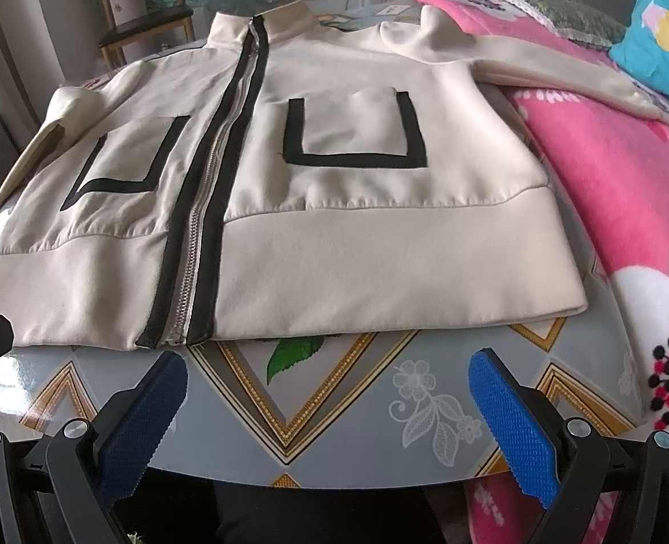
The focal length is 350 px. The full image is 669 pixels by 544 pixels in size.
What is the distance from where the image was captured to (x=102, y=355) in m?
0.173

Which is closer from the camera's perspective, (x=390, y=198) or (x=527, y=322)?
(x=527, y=322)

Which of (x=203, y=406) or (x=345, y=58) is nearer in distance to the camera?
(x=203, y=406)

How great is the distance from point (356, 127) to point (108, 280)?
0.230m

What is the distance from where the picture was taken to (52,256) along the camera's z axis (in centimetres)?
20.7

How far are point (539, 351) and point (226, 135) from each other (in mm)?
293

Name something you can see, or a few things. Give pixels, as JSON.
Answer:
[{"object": "pink flowered blanket", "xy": [661, 239]}]

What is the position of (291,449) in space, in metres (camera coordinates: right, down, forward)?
(-0.020, 0.085, 0.151)

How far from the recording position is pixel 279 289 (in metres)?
0.188

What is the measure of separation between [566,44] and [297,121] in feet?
1.826

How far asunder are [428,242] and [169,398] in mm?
162

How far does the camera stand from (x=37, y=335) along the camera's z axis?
17.1 cm

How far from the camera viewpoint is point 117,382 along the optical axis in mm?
164

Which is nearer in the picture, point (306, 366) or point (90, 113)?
point (306, 366)

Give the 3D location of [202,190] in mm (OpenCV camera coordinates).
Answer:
(-97, -59, 240)

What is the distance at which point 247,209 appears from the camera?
223 mm

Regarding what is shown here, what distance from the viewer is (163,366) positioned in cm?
9.6

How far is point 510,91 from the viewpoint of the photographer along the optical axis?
12.80 inches
